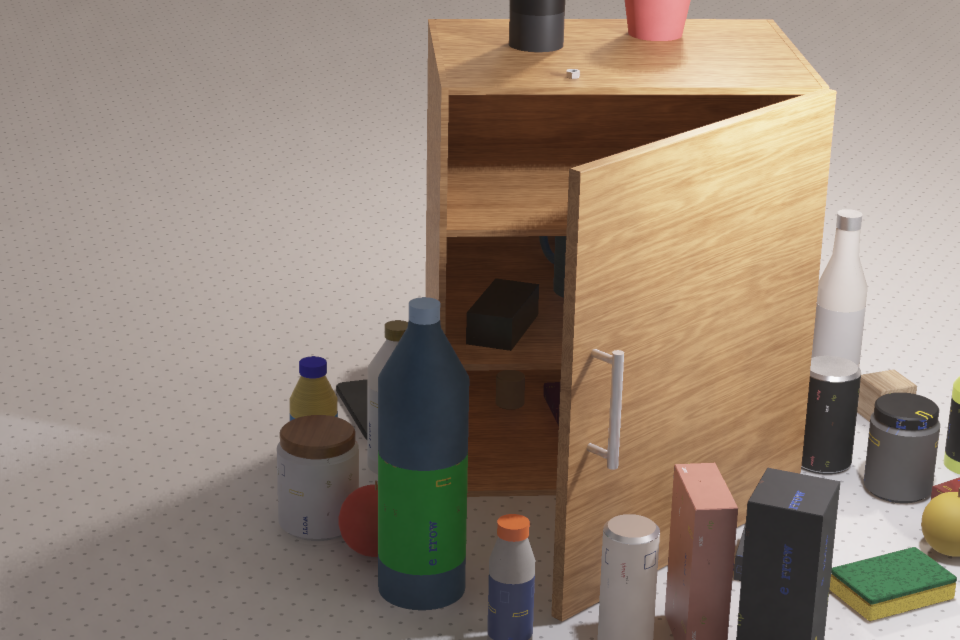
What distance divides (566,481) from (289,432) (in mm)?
340

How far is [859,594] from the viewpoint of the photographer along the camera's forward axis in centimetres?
194.9

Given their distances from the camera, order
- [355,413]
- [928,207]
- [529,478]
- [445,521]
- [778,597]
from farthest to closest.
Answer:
1. [928,207]
2. [355,413]
3. [529,478]
4. [445,521]
5. [778,597]

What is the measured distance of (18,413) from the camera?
2.338m

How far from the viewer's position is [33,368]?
8.062 feet

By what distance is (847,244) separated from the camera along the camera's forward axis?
92.93 inches

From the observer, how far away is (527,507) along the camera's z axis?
7.047 ft

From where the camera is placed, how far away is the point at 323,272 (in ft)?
9.109

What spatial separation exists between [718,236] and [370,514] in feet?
1.480

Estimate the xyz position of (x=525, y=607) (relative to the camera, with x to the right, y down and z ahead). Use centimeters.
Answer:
(4.3, 27.1, 185.5)

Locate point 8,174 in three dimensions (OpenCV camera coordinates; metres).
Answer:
(-0.753, -0.232, 3.140)

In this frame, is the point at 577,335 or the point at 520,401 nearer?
the point at 577,335

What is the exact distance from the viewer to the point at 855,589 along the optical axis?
6.409 ft

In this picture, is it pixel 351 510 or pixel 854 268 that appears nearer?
pixel 351 510

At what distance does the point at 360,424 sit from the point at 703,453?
471 millimetres

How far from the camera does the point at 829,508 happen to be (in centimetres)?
177.9

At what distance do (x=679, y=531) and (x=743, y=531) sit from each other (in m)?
0.197
